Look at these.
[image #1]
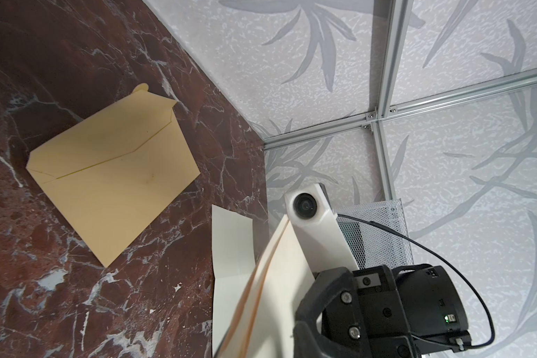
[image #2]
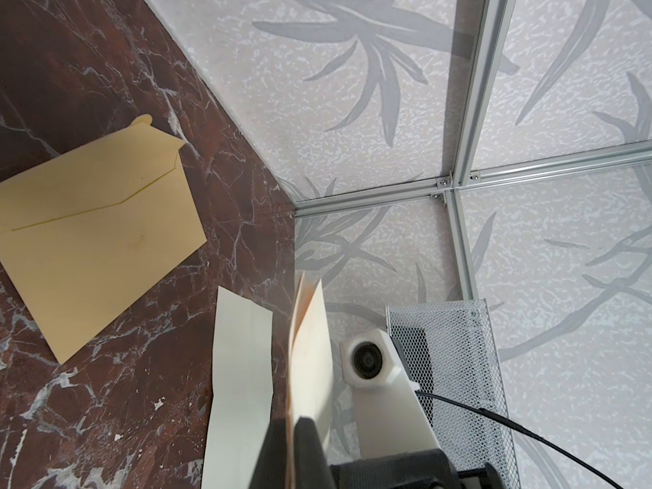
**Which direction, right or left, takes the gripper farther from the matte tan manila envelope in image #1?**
right

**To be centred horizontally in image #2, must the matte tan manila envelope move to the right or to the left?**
right

